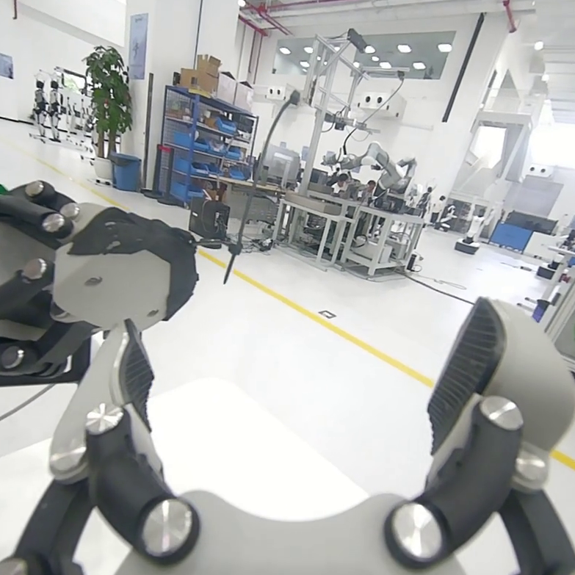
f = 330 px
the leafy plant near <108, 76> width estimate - 54 cm
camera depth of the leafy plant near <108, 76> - 443 cm
